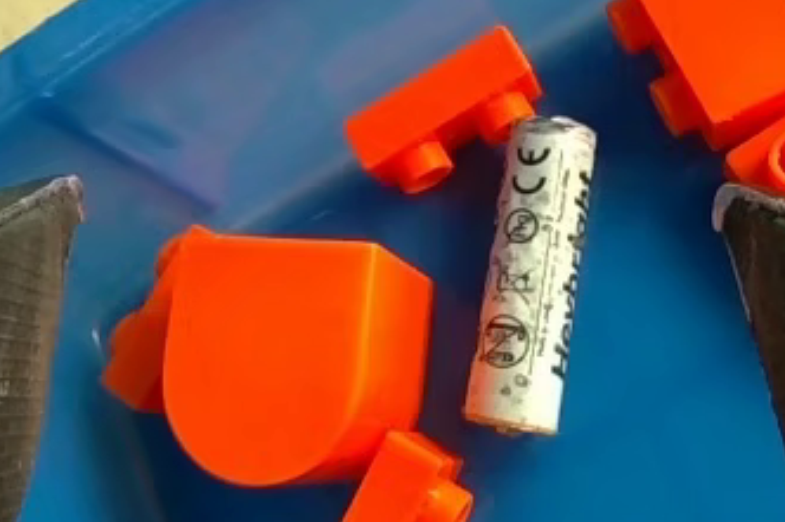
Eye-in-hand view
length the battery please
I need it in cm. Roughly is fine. 5 cm.
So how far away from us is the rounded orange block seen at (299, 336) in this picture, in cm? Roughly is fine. 13 cm.
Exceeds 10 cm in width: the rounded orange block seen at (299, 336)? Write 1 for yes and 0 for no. 0
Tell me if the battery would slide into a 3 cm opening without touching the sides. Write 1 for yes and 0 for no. 1
